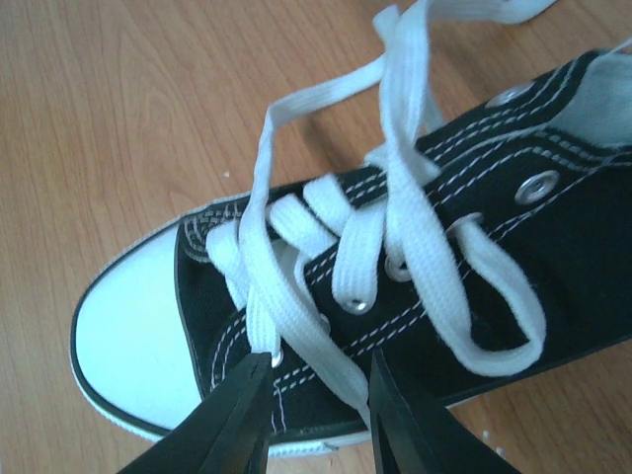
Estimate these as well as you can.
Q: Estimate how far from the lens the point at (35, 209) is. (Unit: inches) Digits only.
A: 8.1
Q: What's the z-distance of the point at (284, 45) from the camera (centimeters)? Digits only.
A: 18.4
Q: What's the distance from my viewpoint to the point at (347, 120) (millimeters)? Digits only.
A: 166
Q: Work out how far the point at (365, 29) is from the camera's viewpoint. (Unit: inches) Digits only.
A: 6.8
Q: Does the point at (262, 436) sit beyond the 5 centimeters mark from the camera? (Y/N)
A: Y
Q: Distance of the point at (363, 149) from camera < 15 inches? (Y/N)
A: Y
